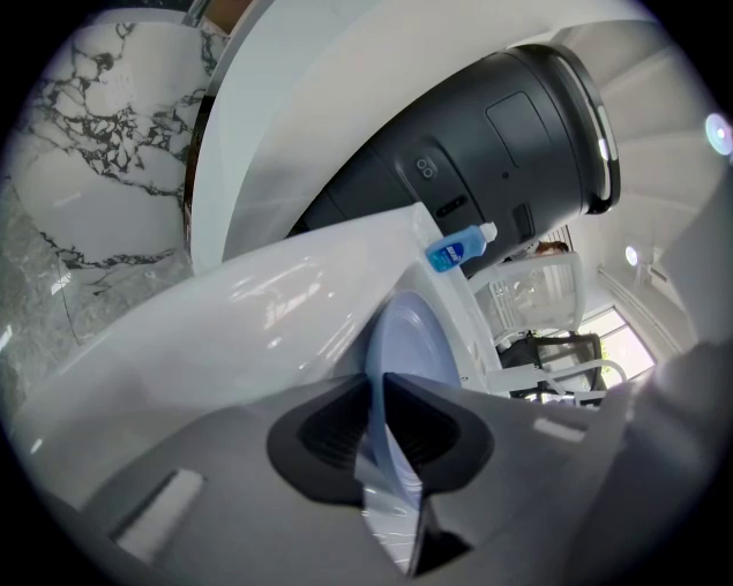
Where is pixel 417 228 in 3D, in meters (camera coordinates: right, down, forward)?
(0.083, -0.105, 0.266)

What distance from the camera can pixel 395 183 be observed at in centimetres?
38.7

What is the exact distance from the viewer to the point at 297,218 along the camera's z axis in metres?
0.474

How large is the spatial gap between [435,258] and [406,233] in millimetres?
82

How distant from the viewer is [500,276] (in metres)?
0.594

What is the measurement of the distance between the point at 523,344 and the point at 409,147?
1024mm

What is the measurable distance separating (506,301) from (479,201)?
1.722 feet

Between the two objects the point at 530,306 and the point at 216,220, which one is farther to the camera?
the point at 530,306

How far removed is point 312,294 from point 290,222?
47.2 centimetres

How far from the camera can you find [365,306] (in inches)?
4.65

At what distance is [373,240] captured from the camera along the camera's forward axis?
0.137 metres

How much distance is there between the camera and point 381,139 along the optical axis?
0.327 metres

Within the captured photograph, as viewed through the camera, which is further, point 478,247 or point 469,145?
point 469,145

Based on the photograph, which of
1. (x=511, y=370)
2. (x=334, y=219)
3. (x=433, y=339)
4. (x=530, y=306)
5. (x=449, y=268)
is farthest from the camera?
(x=530, y=306)

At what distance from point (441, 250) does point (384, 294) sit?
6.53 inches

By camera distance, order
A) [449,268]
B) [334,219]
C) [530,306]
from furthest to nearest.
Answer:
[530,306], [334,219], [449,268]

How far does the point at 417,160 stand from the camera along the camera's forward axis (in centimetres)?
33.8

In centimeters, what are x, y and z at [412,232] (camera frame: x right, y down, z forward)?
(6.8, -9.0, 24.3)

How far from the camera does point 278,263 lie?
6.8 centimetres

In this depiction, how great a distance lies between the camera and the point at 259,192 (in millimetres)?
256

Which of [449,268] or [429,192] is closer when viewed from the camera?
[449,268]

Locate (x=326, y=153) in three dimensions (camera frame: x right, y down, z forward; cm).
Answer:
(-8.0, -27.3, 28.1)

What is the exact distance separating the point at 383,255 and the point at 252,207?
0.974 feet
